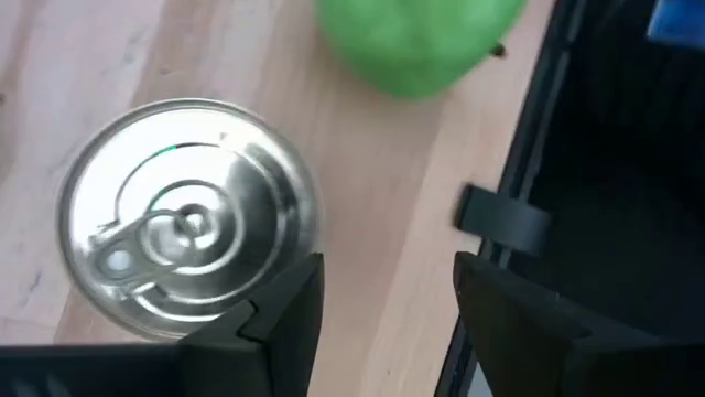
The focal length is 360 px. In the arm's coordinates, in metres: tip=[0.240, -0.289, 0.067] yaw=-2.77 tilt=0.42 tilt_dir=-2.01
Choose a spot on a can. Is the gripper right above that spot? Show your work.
Can: at (188, 221)
Going straight down, the gripper lands at: (329, 231)
Gap right in the picture ≈ -0.060 m
Gap up in the picture ≈ 0.012 m
Picture right, in the arm's axes = (cos(yaw), sin(yaw)) = (cos(-2.77), sin(-2.77)) = (-0.932, -0.363)
Picture up, in the arm's axes = (-sin(yaw), cos(yaw)) = (0.363, -0.932)
Move = gap right × picture right + gap up × picture up = -0.060 × (-0.932, -0.363) + 0.012 × (0.363, -0.932) = (0.060, 0.011) m
Target = tip + move = (0.240, -0.289) + (0.060, 0.011) = (0.300, -0.278) m
Distance to move = √(0.060² + 0.011²) = 0.061 m
Lined up (within 0.02 m)? 0.061 ≥ 0.02, so no
